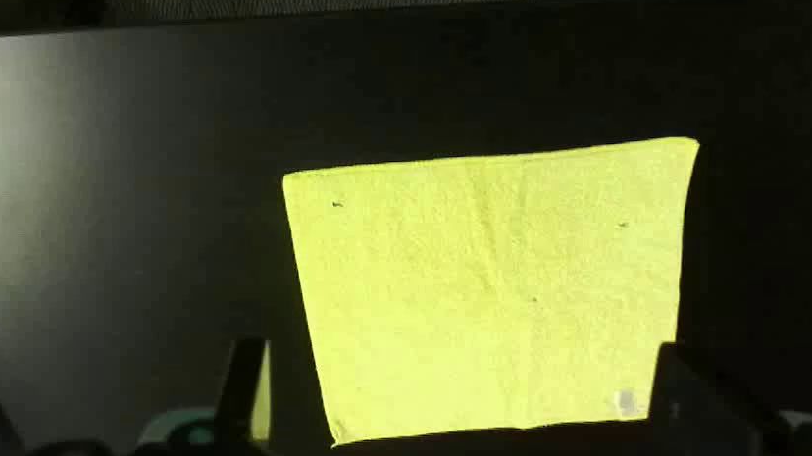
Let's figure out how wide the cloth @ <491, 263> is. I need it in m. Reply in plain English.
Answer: From the image, the width of the cloth @ <491, 263> is estimated at 0.358 meters.
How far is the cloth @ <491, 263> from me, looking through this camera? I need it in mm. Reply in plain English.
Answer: In this image, the depth of the cloth @ <491, 263> is roughly 678 millimeters.
